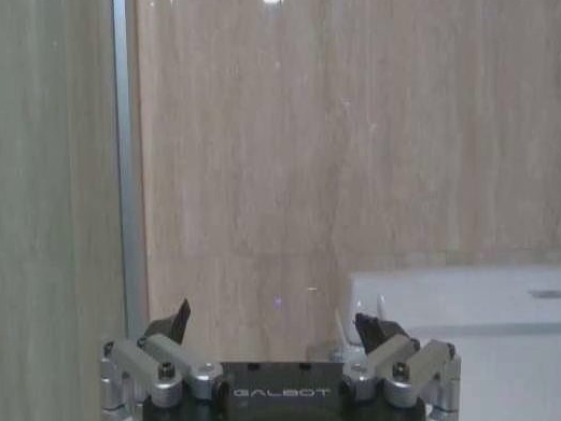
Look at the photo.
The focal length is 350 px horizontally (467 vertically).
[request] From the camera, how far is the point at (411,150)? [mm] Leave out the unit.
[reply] 652
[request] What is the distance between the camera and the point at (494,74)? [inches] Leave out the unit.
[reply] 24.2
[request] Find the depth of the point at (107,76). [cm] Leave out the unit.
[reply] 60.7
